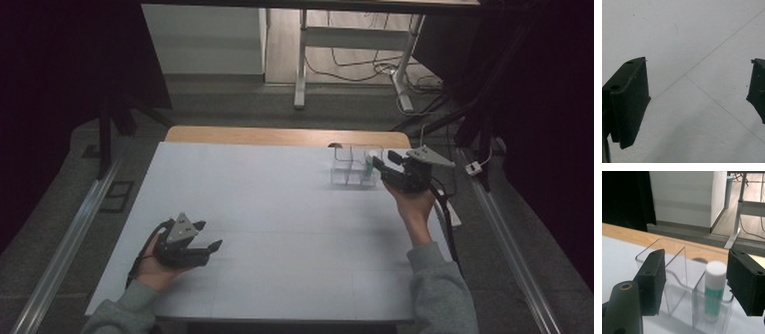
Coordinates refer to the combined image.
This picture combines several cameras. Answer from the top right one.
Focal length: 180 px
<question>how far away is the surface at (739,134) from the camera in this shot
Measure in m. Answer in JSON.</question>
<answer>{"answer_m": 0.134}</answer>
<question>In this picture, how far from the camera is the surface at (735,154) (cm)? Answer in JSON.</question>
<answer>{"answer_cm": 12.7}</answer>
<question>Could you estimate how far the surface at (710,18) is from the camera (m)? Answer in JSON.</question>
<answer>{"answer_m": 0.203}</answer>
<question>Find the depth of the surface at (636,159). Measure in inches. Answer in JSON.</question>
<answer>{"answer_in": 5.2}</answer>
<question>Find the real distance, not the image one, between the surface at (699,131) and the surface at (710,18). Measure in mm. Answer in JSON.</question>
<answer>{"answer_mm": 126}</answer>
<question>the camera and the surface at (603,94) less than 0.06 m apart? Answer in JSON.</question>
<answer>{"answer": false}</answer>
